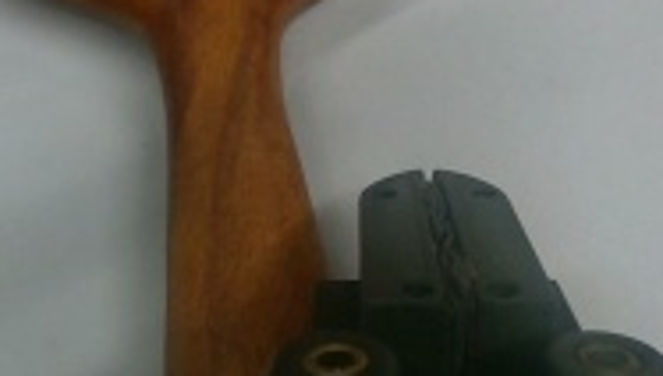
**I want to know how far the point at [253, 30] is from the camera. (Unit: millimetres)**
The point at [253, 30] has a depth from the camera of 103 millimetres.

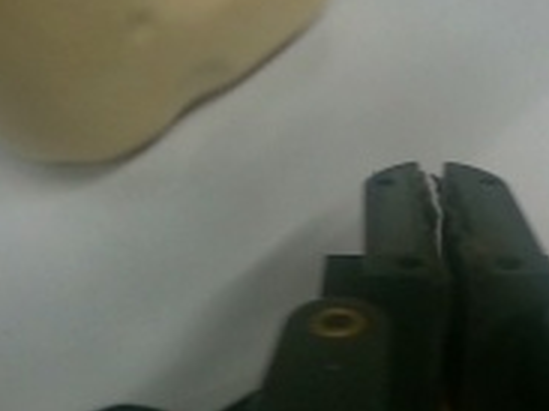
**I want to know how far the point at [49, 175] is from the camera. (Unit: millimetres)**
The point at [49, 175] has a depth from the camera of 141 millimetres.

